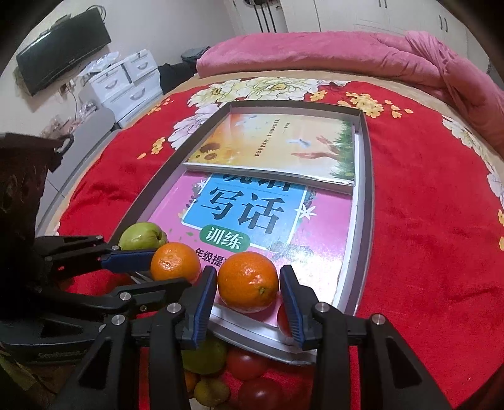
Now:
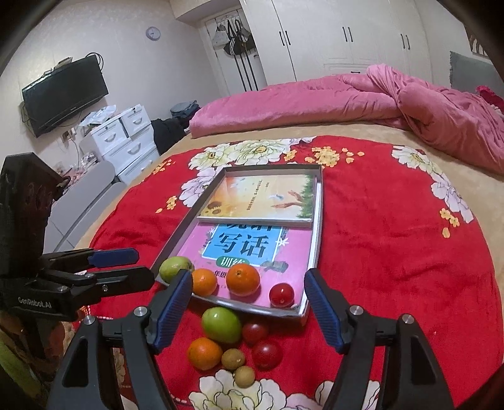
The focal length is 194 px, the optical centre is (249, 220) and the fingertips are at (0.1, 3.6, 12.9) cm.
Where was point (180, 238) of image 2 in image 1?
[158, 192]
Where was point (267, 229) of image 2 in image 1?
[283, 188]
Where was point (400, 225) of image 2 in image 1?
[461, 220]
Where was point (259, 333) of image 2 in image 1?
[252, 369]
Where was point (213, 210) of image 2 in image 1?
[207, 155]
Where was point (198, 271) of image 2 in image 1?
[172, 246]
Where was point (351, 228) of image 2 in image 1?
[408, 208]
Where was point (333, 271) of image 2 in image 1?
[383, 273]
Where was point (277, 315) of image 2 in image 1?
[281, 359]
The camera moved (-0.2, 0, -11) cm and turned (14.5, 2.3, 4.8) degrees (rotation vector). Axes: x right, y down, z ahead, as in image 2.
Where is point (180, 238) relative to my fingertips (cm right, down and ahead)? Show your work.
In image 1: (158, 192)
Lens distortion: too large to triangulate
Estimated depth ≈ 32.4 cm
Right of the camera ≈ -12.1 cm
Down from the camera ≈ 3.1 cm
Offset = (right, down, depth) - fingertips = (-12.1, 3.1, 32.4) - (0.1, 3.6, 12.9) = (-12.2, -0.5, 19.5) cm
Between the fingers? no
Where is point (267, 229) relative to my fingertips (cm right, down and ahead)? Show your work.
In image 1: (283, 188)
Lens distortion: small
With the camera's turn undone = (283, 188) rotated by (-14.5, -2.3, -4.8) degrees = (274, 235)
Disparity in x = 274 - 267 = 7 px, too small to triangulate
Estimated depth ≈ 30.8 cm
Right of the camera = (x - centre x) · depth / focal length = (267 - 249) · 30.8 / 194 = 2.9 cm
Down from the camera = (y - centre y) · depth / focal length = (229 - 220) · 30.8 / 194 = 1.4 cm
Offset = (right, down, depth) - fingertips = (2.9, 1.4, 30.8) - (0.1, 3.6, 12.9) = (2.8, -2.2, 17.9) cm
Between the fingers? no
